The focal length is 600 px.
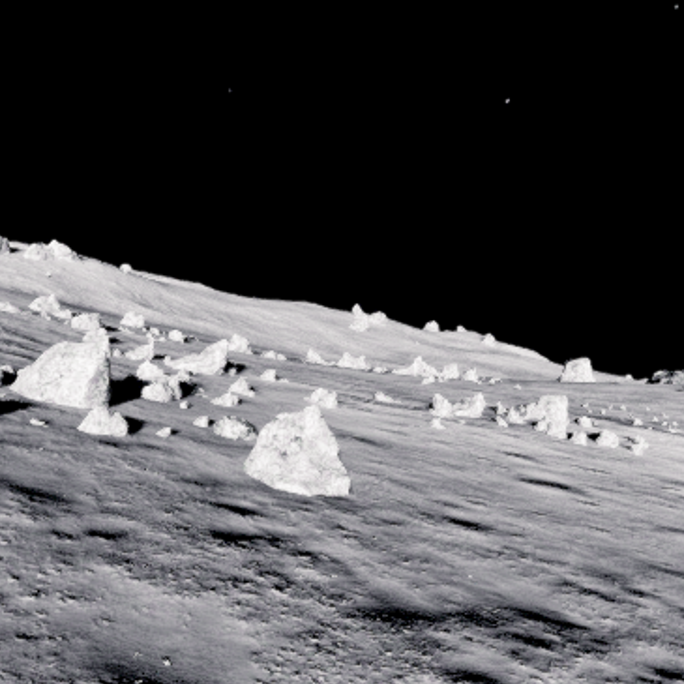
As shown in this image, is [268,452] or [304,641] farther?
[268,452]

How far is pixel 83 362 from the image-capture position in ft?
43.6

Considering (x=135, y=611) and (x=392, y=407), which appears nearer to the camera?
(x=135, y=611)

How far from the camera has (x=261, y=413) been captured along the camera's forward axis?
17030 mm

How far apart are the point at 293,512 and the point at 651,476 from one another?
44.2 ft

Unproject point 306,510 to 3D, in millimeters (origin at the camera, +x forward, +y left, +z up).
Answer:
(9135, 423, -2306)

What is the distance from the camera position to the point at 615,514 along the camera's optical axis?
12.9 meters

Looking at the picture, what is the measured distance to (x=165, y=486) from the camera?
897cm

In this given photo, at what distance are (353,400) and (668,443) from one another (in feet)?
44.2

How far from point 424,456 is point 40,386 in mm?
8557

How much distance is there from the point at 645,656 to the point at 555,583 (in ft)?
5.56

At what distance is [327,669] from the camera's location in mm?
5086

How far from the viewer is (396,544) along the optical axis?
8433mm

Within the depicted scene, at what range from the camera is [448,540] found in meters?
9.04

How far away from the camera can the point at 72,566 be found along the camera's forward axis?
5.99m

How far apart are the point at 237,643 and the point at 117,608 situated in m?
1.01

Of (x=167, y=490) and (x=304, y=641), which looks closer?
(x=304, y=641)

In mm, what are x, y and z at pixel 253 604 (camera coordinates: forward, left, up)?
(5948, 723, -2271)

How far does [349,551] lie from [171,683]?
3.47 metres

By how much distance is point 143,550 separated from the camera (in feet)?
21.9

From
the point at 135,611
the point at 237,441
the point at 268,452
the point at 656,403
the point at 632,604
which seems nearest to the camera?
the point at 135,611

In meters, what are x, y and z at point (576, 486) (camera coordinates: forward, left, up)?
(14.99, -5.86, -3.48)

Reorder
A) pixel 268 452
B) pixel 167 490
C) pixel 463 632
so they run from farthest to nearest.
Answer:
pixel 268 452, pixel 167 490, pixel 463 632
